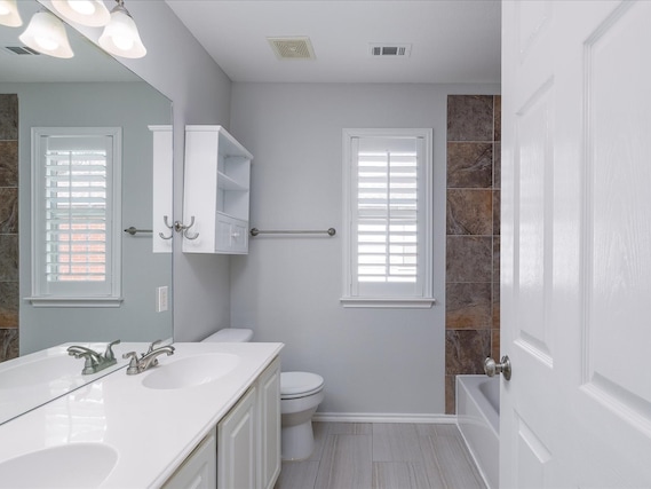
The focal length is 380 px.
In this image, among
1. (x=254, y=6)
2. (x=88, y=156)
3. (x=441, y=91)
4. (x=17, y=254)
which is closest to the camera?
(x=17, y=254)

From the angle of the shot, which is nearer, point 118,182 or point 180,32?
point 118,182

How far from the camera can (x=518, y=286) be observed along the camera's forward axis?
1.00 m

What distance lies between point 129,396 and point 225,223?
3.91 ft

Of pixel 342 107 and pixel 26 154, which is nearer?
pixel 26 154

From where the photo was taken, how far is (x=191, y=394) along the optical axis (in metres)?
1.30

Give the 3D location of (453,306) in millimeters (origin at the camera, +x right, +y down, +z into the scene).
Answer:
(974, 470, 2846)

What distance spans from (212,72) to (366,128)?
1.16 meters

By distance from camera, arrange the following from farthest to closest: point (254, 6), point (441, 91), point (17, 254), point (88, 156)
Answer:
point (441, 91)
point (254, 6)
point (88, 156)
point (17, 254)

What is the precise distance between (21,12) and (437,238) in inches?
101

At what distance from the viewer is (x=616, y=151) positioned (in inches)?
23.3

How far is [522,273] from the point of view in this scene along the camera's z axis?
38.4 inches

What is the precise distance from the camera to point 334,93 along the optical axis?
287 cm

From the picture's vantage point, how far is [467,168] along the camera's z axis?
9.33ft

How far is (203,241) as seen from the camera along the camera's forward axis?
2.09 meters

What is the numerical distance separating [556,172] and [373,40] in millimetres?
1866

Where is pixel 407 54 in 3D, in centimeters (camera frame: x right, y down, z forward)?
(54, -123, 244)

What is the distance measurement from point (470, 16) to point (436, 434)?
266 cm

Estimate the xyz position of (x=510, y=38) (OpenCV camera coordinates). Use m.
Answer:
(0.53, -0.59, 1.07)

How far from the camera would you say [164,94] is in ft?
6.26

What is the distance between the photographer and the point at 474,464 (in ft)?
7.52

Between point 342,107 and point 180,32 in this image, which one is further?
point 342,107

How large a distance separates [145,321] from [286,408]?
1.00m
